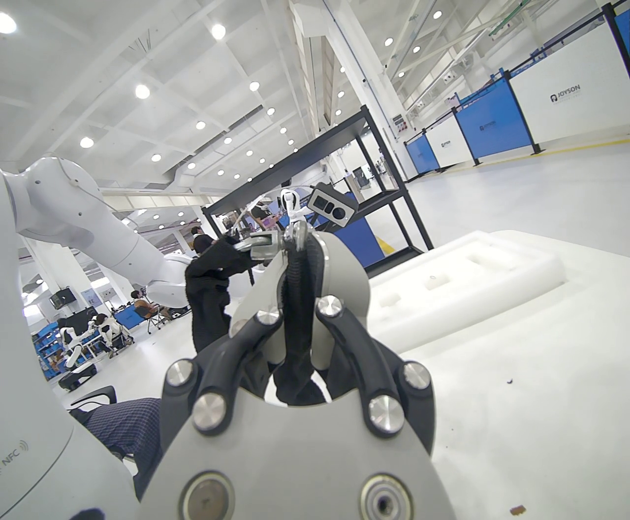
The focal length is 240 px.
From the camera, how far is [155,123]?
178.51 inches

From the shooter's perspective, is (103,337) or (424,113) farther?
(424,113)

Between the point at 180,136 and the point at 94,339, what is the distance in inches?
172.46

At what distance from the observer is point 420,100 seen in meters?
5.55

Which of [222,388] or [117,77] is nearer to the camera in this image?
[222,388]

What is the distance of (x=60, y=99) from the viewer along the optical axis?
2893 mm

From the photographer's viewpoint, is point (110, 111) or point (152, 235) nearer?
point (110, 111)

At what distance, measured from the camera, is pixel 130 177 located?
5558 millimetres

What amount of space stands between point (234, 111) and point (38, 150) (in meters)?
3.62

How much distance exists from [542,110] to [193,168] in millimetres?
6853

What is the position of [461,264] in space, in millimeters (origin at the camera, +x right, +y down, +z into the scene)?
(293, 19, 414)

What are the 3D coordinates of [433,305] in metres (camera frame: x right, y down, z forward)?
(0.203, 0.078, 0.351)

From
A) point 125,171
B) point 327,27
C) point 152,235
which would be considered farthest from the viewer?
point 152,235

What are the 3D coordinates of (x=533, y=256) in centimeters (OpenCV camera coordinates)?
(34.2, 0.3, 31.8)

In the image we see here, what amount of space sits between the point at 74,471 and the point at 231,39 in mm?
5107

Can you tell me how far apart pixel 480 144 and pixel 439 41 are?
4.17 metres

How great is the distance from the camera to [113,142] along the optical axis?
4380 millimetres

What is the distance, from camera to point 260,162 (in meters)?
6.55

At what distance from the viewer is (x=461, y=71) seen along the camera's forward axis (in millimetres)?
5007

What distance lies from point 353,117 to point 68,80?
12.969 ft

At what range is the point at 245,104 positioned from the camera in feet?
17.51

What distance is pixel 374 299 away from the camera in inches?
18.53

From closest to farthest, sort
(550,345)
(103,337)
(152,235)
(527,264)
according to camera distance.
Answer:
(550,345) < (527,264) < (103,337) < (152,235)
